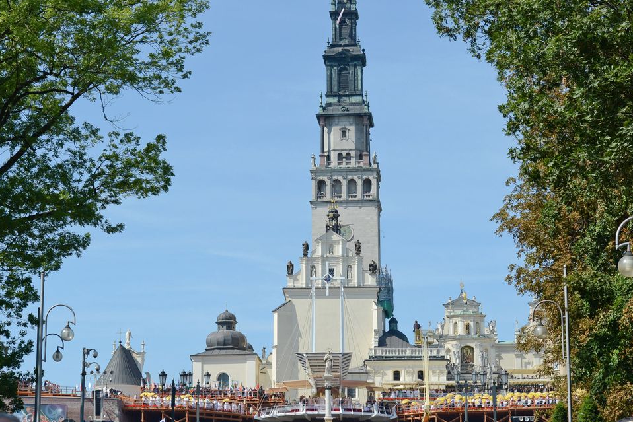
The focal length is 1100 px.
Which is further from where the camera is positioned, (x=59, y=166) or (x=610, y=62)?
(x=59, y=166)

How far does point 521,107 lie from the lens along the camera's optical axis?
23910 millimetres

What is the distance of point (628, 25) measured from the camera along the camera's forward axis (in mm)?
21699

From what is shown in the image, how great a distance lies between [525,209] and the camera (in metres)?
40.7

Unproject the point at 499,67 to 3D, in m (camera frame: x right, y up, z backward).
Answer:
(4.20, 3.30, -25.15)

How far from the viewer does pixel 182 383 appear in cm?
6210

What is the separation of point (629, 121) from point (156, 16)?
14718 mm

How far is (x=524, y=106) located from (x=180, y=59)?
1158cm

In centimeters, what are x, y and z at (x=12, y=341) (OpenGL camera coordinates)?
(-803, -345, -2896)

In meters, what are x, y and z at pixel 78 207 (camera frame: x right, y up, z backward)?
(-6.32, 0.11, -29.17)

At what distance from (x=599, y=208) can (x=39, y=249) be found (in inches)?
599

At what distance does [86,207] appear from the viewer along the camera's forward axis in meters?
29.3

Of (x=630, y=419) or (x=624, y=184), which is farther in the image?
(x=630, y=419)

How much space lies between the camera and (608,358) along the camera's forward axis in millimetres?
32791

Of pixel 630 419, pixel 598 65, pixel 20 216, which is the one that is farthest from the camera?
pixel 630 419

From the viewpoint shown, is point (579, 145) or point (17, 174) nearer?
point (579, 145)

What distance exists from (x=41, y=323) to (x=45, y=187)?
27.1 ft

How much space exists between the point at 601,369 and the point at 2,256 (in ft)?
60.1

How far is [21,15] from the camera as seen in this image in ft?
92.2

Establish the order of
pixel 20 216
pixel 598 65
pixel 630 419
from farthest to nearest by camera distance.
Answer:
1. pixel 630 419
2. pixel 20 216
3. pixel 598 65

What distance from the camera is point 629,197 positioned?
24065 mm

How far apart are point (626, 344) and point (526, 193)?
32.7 feet

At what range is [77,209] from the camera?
29.1 metres
